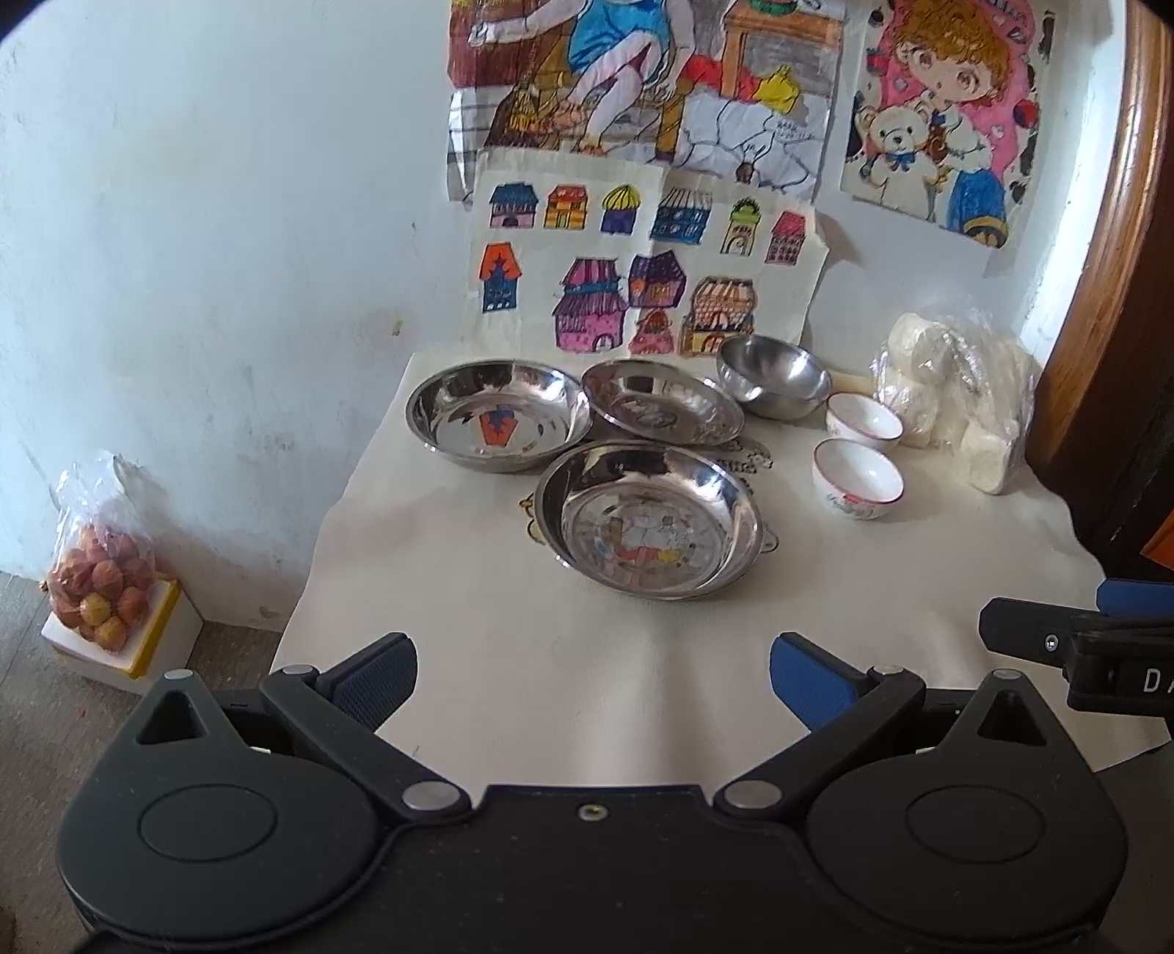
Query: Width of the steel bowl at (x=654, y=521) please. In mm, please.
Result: Approx. 161 millimeters.
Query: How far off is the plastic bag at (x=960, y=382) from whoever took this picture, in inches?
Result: Approx. 18.1 inches.
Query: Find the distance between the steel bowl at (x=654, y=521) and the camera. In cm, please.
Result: Approx. 40.1 centimeters.
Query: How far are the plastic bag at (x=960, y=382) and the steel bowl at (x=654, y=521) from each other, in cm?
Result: Approx. 36.5 centimeters.
